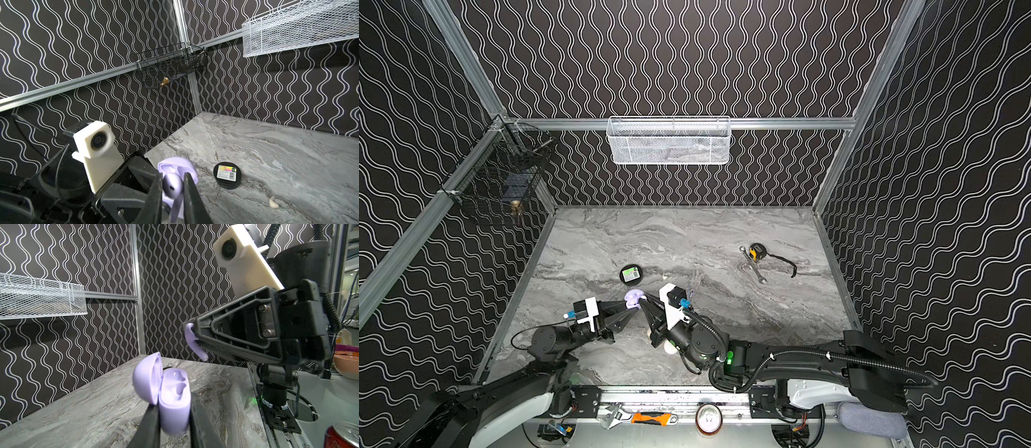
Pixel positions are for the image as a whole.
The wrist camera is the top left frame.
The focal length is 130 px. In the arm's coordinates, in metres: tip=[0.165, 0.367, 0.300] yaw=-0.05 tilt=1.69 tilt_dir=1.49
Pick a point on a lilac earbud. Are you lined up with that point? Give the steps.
Lilac earbud: pixel (171, 186)
Going straight down, the gripper lands at: (174, 180)
Error right in the picture ≈ -0.001 m
Error up in the picture ≈ -0.008 m
Picture right, in the arm's axes = (cos(yaw), sin(yaw)) = (cos(-0.05), sin(-0.05)) = (0.999, -0.050)
Picture up, in the arm's axes = (-sin(yaw), cos(yaw)) = (0.050, 0.999)
Move = error right × picture right + error up × picture up = -0.001 × (0.999, -0.050) + (-0.008) × (0.050, 0.999) = (-0.001, -0.008) m
Target = tip + move = (0.165, 0.367) + (-0.001, -0.008) = (0.164, 0.359) m
Distance to move = √((-0.001)² + (-0.008)²) = 0.008 m
Lined up (within 0.02 m)? 0.008 < 0.02, so yes
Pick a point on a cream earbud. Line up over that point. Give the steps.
Cream earbud: pixel (274, 205)
Going straight down, the gripper lands at: (174, 180)
Error right in the picture ≈ 0.175 m
Error up in the picture ≈ 0.145 m, ignoring height (the point only appears below the landing spot because of the viewpoint)
Picture right, in the arm's axes = (cos(yaw), sin(yaw)) = (cos(-0.05), sin(-0.05)) = (0.999, -0.050)
Picture up, in the arm's axes = (-sin(yaw), cos(yaw)) = (0.050, 0.999)
Move = error right × picture right + error up × picture up = 0.175 × (0.999, -0.050) + 0.145 × (0.050, 0.999) = (0.182, 0.136) m
Target = tip + move = (0.165, 0.367) + (0.182, 0.136) = (0.347, 0.503) m
Distance to move = √(0.182² + 0.136²) = 0.227 m
Already lined up (within 0.02 m)? 0.227 ≥ 0.02, so no
